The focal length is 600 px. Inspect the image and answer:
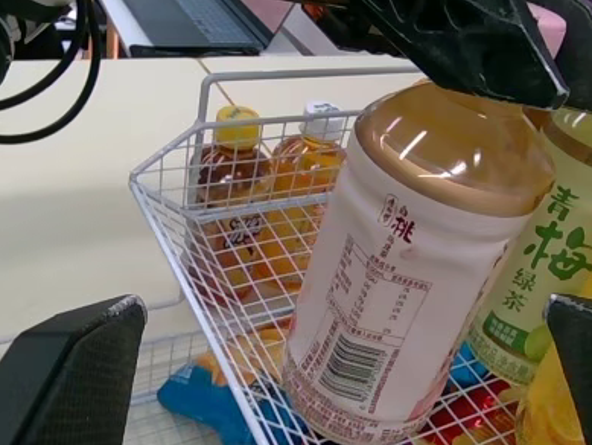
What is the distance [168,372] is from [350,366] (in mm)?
235

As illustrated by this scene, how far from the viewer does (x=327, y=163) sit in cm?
42.3

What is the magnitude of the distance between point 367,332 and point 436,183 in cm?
5.7

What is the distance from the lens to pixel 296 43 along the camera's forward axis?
1.080m

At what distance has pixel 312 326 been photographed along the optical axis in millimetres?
213

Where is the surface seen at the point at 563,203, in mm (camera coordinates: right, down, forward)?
(106, -7, 232)

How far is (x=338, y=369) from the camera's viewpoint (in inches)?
8.15

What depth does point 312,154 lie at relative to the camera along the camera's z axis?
16.47 inches

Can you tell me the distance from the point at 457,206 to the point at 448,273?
0.92 inches

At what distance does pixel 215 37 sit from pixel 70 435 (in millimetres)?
1044

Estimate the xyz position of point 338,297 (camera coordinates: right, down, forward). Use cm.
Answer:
(1.5, 2.5, 19.8)

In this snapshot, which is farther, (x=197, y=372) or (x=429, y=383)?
(x=197, y=372)

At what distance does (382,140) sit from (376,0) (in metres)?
0.042

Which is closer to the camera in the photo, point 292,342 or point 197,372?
point 292,342

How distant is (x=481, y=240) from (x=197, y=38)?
94.7 centimetres

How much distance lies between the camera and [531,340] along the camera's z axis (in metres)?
0.268

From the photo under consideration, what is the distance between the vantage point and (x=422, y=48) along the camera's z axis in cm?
13.1

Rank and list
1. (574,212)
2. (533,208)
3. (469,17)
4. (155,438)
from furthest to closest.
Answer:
(155,438) > (574,212) > (533,208) > (469,17)

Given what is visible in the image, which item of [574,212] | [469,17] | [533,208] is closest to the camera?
[469,17]

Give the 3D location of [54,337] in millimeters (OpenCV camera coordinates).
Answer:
(-31, 15, 76)

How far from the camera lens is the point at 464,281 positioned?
18.0 centimetres

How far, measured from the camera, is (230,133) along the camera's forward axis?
39.8 centimetres
